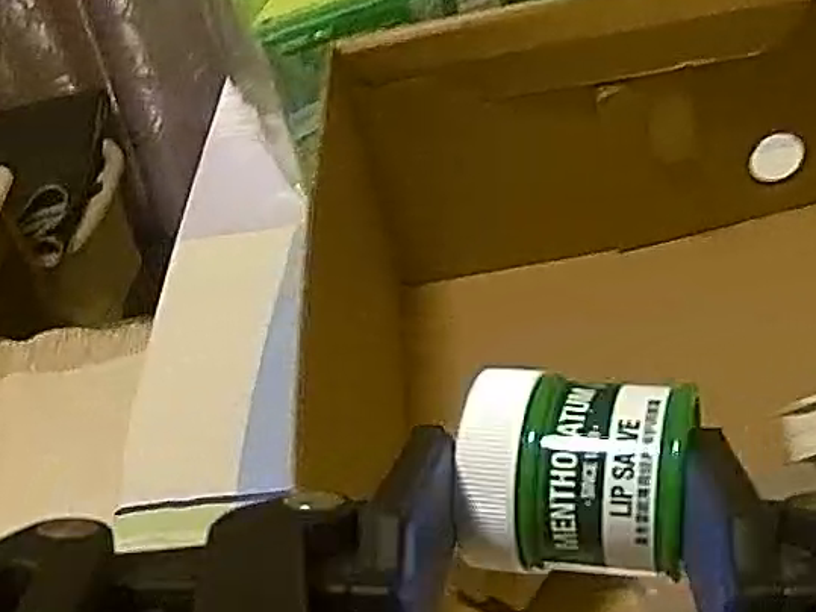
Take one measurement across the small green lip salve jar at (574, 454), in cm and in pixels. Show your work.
Real size ≈ 2.4 cm
Endpoints: (564, 566), (582, 381)
Size in the image = √((582 - 564)² + (566 - 381)²) = 186 px
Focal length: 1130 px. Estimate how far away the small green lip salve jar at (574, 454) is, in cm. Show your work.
Depth = focal length × real size / size in the image = 1130 × 2.4 / 186 = 14.6 cm
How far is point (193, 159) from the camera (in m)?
1.762
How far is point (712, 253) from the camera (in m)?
0.507
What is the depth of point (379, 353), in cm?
41.4
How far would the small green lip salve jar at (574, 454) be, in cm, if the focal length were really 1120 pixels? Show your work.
Depth = focal length × real size / size in the image = 1120 × 2.4 / 186 = 14.5 cm
